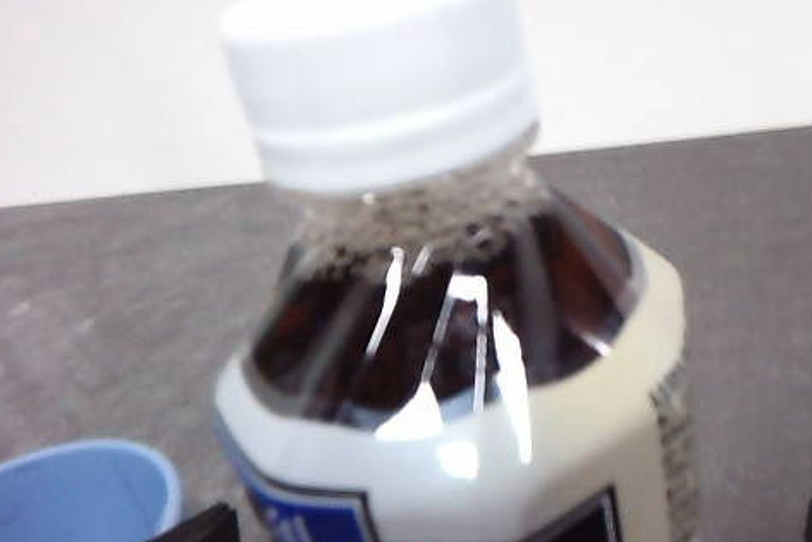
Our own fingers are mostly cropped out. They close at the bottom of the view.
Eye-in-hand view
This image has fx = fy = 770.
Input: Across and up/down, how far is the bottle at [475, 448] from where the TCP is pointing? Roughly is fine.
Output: Left: 1 cm, up: 3 cm.
